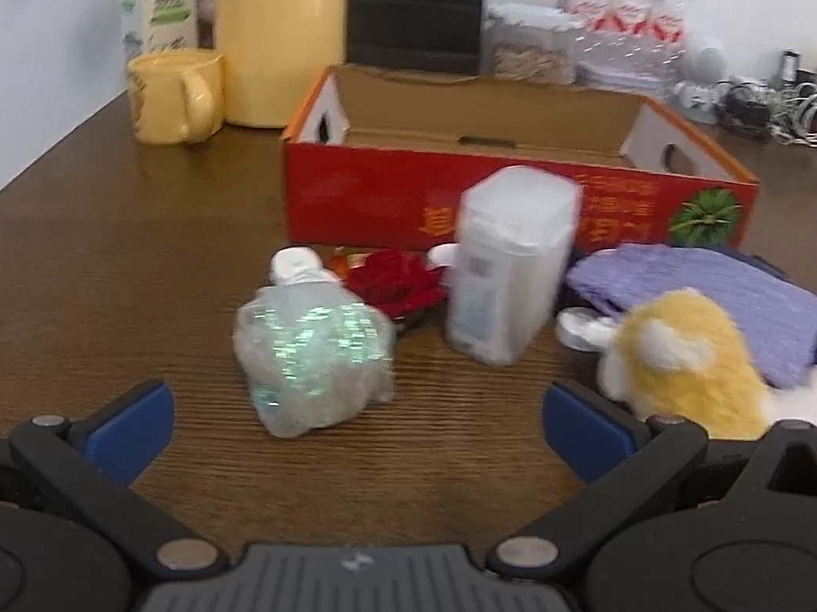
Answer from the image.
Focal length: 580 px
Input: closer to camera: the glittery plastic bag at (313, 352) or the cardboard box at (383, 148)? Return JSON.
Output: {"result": "glittery plastic bag"}
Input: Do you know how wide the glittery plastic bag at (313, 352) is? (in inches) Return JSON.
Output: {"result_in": 2.5}
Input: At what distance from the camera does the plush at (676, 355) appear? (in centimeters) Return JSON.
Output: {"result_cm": 19.2}
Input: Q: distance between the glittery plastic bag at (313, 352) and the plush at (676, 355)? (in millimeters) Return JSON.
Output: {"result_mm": 139}
